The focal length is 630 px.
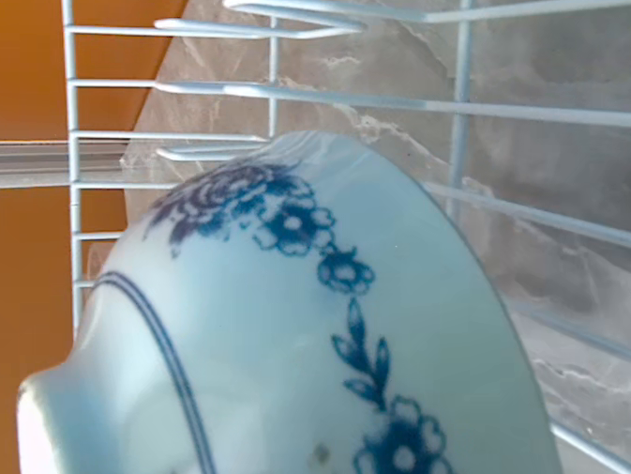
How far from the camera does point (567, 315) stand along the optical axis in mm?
194

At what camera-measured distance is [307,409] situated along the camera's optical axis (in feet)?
0.276

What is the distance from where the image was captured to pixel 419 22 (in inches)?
9.49

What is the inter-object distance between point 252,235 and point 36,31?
57.9 cm

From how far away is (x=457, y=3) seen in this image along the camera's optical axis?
22.5 centimetres

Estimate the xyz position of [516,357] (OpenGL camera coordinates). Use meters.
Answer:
(0.027, -0.015, -0.087)

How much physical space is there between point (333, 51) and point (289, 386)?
247 millimetres

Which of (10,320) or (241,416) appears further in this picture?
(10,320)

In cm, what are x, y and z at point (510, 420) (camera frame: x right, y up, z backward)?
(2.6, -2.2, -8.5)

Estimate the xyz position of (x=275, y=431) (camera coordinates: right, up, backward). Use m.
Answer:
(-0.005, -0.023, -0.084)

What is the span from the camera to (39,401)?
0.328 feet

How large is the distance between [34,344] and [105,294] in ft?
2.419

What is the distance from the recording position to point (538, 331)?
0.205m

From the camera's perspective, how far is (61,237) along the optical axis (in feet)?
2.675

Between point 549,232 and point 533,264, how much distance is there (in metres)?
0.012

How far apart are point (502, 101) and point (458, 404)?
14.8 cm

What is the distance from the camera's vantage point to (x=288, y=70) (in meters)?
0.356

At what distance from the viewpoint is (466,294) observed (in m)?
0.089

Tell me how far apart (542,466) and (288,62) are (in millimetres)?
300
